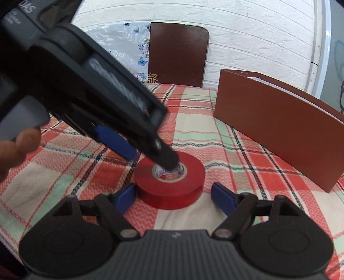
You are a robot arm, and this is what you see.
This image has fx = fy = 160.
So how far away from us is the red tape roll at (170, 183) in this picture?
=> 5.1 inches, roughly.
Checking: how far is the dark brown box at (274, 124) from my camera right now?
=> Maybe 8.7 inches.
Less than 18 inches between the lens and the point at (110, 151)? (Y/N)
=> Y.
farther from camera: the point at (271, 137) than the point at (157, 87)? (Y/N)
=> N.
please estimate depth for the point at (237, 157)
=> 8.4 inches or so.
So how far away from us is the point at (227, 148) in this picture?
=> I'd estimate 9.2 inches.
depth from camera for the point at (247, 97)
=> I'd estimate 9.7 inches.
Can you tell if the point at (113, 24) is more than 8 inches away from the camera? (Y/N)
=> Y.
